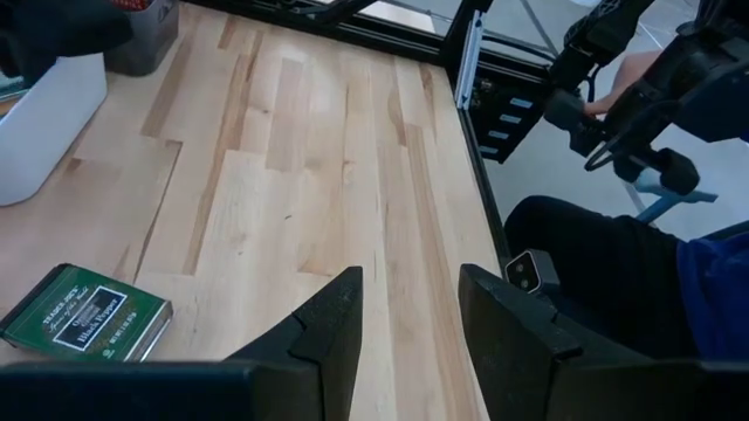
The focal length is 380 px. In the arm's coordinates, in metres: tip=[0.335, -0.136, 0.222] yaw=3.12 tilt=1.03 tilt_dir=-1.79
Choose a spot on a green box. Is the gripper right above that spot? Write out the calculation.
Green box: at (87, 319)
Where the gripper would land: (297, 418)
Gap right in the picture ≈ -0.154 m
Gap up in the picture ≈ 0.048 m
Picture right, in the arm's axes = (cos(yaw), sin(yaw)) = (cos(3.12), sin(3.12)) = (-1.000, 0.022)
Picture up, in the arm's axes = (-sin(yaw), cos(yaw)) = (-0.022, -1.000)
Move = gap right · picture right + gap up · picture up = -0.154 · (-1.000, 0.022) + 0.048 · (-0.022, -1.000) = (0.153, -0.051) m
Goal = tip + move = (0.335, -0.136) + (0.153, -0.051) = (0.488, -0.187) m
Length of the move = √(0.153² + (-0.051)²) = 0.161 m
Lined up (within 0.02 m)? 0.161 ≥ 0.02, so no
